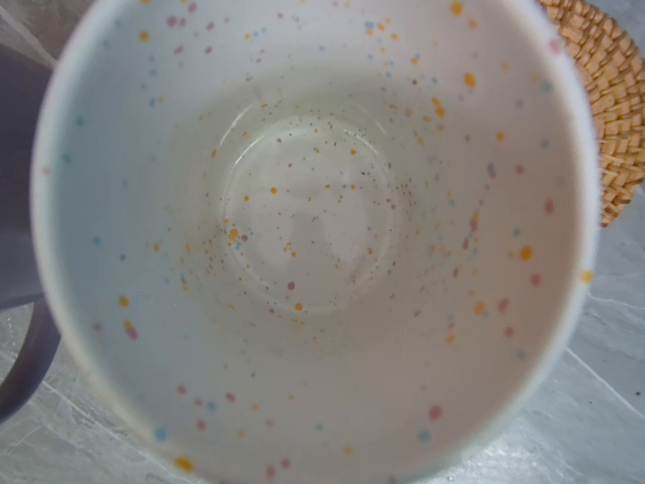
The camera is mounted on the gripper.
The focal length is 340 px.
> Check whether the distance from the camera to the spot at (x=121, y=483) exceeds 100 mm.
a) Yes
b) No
a
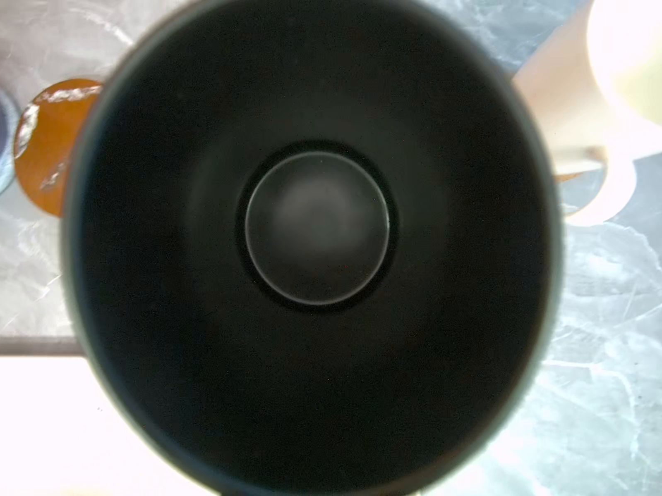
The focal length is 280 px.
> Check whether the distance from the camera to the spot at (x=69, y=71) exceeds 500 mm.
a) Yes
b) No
b
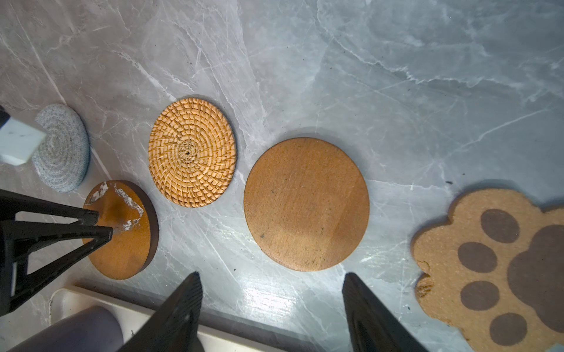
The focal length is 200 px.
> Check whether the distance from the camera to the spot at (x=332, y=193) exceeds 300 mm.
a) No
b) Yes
a
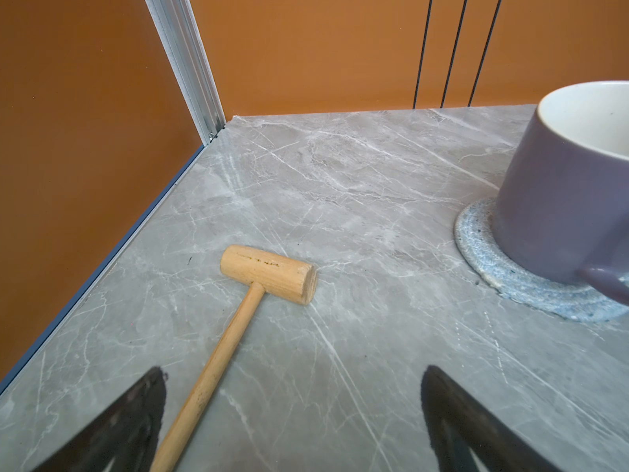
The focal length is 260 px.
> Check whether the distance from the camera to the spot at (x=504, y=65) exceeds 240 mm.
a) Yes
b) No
a
